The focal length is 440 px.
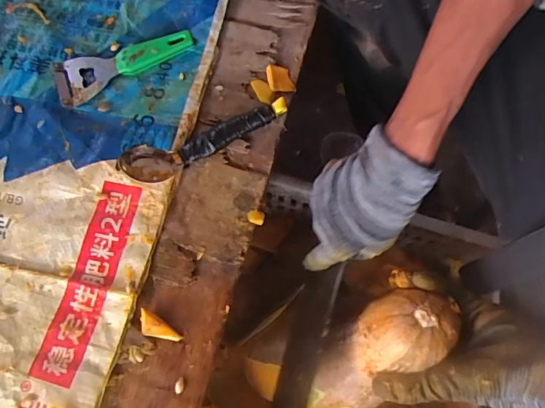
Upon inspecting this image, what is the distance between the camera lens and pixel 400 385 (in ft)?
1.191

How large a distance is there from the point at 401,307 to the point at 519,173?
146 millimetres

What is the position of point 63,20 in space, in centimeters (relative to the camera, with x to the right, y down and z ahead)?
(-23.2, -20.4, 48.9)

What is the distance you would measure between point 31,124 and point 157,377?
28.4 centimetres

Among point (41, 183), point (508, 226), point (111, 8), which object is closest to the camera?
point (508, 226)

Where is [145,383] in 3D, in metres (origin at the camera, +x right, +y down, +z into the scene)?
(-0.107, 0.152, 0.372)

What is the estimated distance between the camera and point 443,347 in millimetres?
353

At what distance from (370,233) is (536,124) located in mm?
162

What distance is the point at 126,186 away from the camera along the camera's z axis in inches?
16.71

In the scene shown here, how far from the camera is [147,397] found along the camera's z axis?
1.210 ft

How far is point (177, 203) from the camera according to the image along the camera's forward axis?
0.422 meters

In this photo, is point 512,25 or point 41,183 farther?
point 41,183

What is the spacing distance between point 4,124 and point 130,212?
170 mm

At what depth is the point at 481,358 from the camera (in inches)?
13.35

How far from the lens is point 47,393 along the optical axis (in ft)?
1.210

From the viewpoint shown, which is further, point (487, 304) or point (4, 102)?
point (4, 102)

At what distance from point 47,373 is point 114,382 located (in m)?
0.057

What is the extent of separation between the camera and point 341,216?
0.369 metres

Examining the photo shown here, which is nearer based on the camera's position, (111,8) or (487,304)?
(487,304)

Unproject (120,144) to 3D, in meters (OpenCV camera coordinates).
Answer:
(-0.152, -0.059, 0.439)

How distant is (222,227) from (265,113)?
117mm

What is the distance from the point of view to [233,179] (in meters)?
0.426

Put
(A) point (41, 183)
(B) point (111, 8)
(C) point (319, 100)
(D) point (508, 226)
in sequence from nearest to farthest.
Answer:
(D) point (508, 226), (A) point (41, 183), (B) point (111, 8), (C) point (319, 100)
